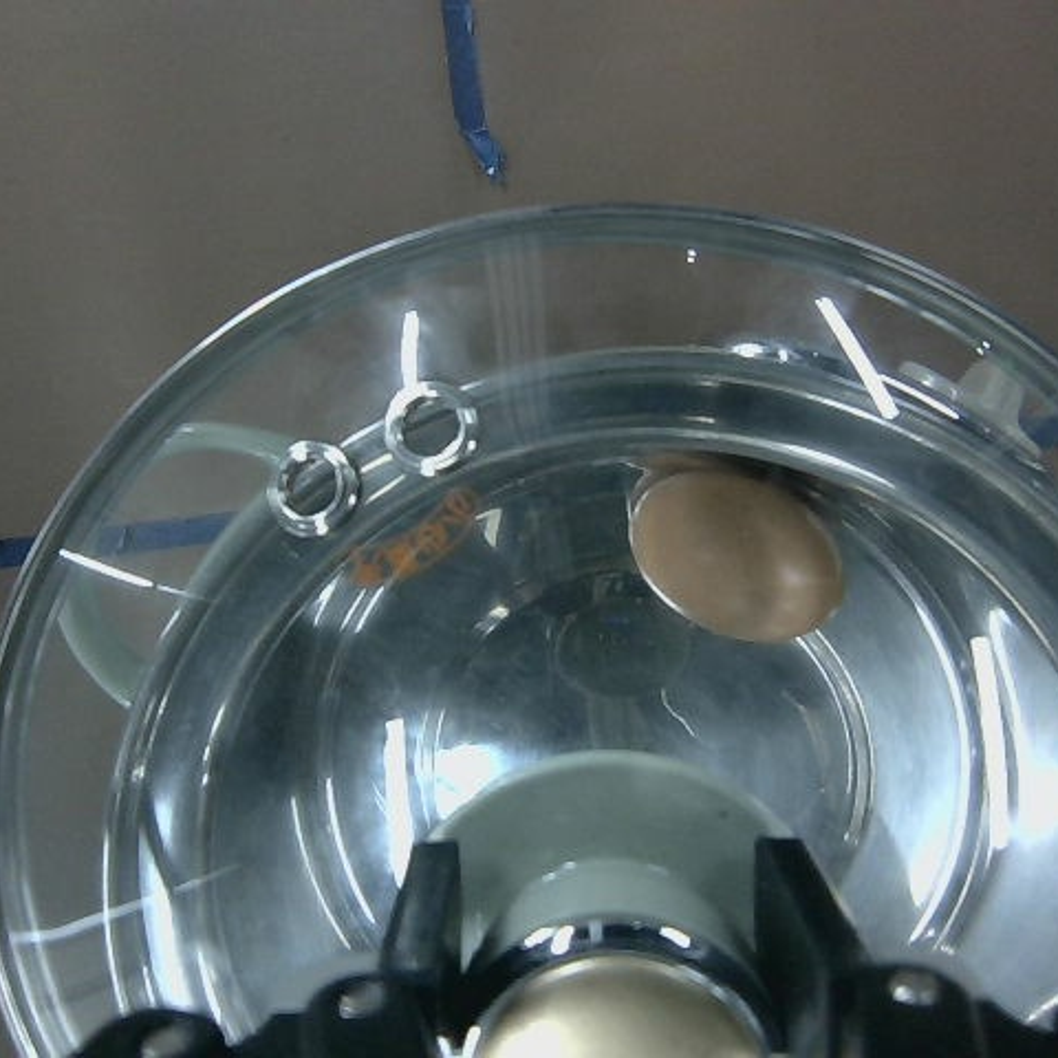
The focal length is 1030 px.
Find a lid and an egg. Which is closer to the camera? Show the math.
Lid: at (217, 726), depth ≈ 22.6 cm
Egg: at (732, 547), depth ≈ 26.0 cm
Compare the depths: 22.6 < 26.0
Closer: lid
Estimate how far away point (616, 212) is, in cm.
18.8
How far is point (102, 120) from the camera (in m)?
0.340
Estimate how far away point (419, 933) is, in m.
0.128
